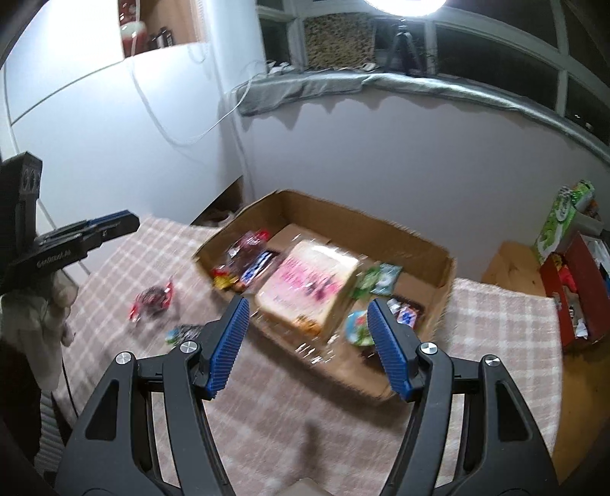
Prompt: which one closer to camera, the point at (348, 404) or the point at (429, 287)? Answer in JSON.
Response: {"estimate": "point at (348, 404)"}

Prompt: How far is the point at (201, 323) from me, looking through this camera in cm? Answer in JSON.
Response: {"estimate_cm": 26.0}

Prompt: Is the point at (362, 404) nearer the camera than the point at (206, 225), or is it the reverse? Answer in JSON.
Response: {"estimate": "point at (362, 404)"}

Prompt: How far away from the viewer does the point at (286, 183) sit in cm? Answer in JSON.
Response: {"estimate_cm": 79.1}

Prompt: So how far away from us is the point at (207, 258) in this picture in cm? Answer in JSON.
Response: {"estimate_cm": 27.5}

